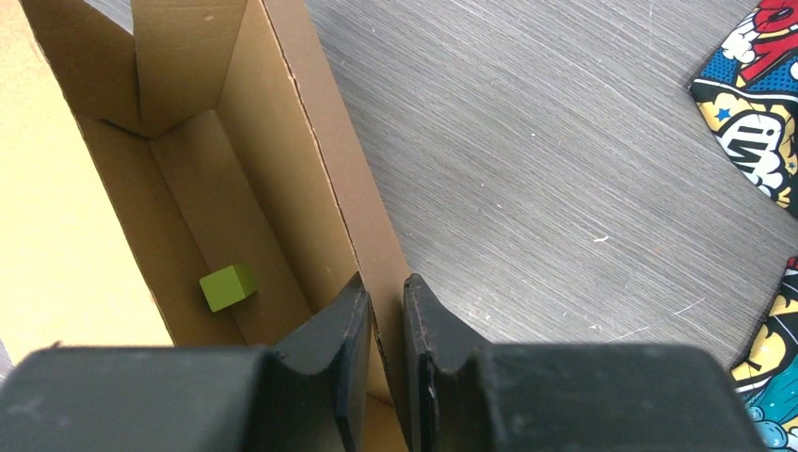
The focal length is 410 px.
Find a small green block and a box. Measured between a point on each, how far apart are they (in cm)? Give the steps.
Small green block: pixel (228, 284), depth ≈ 26.4 cm
Box: pixel (183, 169), depth ≈ 30.1 cm
Gap in the image plane ≈ 9.4 cm
Depth gap = 30.1 − 26.4 = 3.7 cm
Total distance = √(gap in the image plane² + depth gap²) = √(9.4² + 3.7²) = 10.1 cm
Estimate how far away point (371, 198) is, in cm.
14.3
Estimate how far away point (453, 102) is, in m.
0.330
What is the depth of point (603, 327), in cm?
33.4
